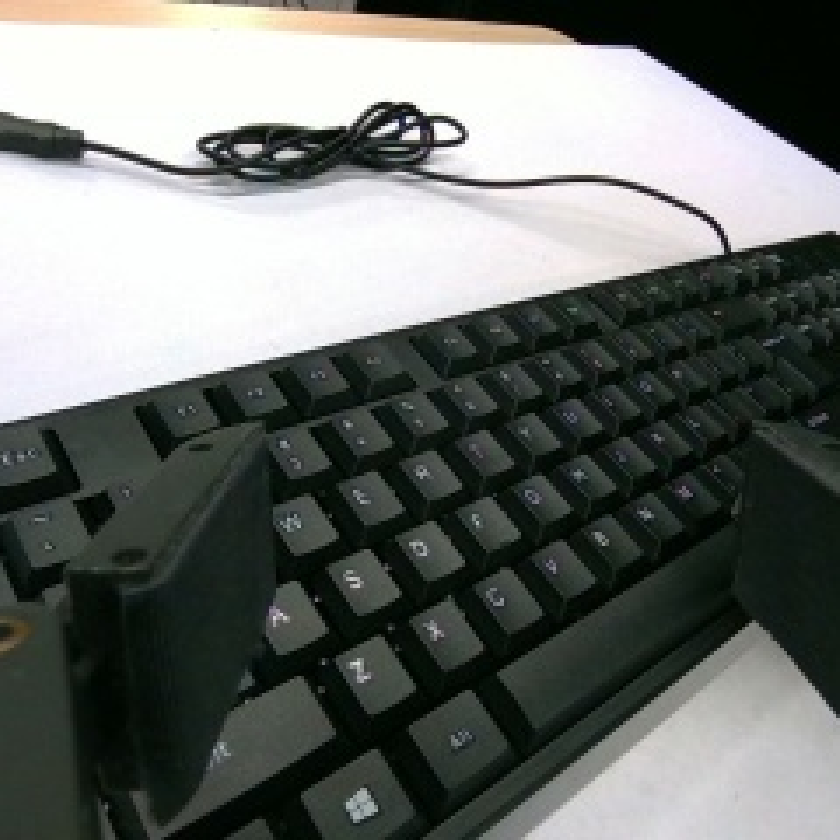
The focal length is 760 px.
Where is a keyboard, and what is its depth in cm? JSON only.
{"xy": [505, 442], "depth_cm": 21.7}
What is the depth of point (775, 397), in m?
0.272
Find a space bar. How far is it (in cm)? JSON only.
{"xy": [558, 680], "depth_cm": 16.7}
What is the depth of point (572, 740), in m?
0.162
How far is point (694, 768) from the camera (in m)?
0.182
